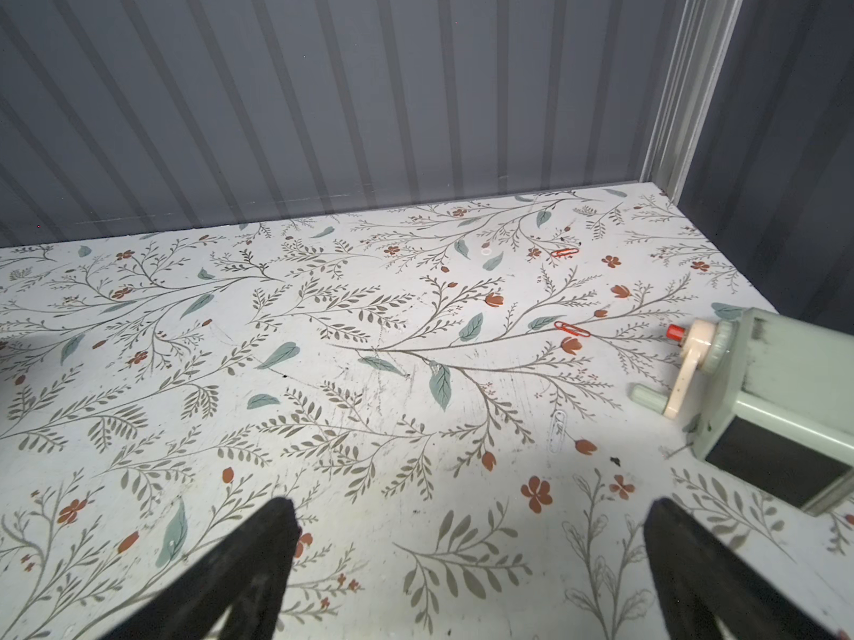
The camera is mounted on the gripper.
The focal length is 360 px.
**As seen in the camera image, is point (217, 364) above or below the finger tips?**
above

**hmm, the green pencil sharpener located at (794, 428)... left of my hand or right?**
right

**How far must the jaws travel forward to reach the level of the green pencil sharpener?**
6 cm

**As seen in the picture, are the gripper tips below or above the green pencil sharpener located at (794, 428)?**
below

